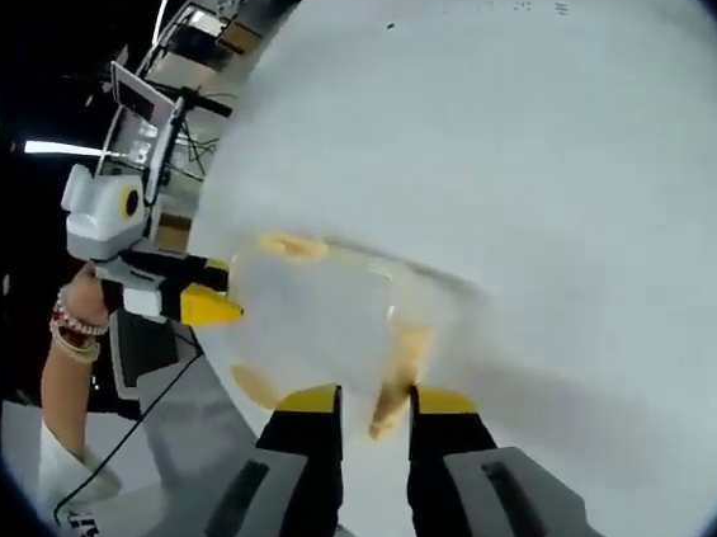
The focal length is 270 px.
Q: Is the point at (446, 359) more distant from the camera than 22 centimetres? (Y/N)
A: N.
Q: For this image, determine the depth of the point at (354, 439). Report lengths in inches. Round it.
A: Roughly 8 inches.
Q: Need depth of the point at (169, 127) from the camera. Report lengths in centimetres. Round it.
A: Roughly 47 centimetres.
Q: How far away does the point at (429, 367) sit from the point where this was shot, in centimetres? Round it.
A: Roughly 18 centimetres.
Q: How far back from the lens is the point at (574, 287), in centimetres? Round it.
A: Roughly 12 centimetres.
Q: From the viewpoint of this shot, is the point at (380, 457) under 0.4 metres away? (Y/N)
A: Y.
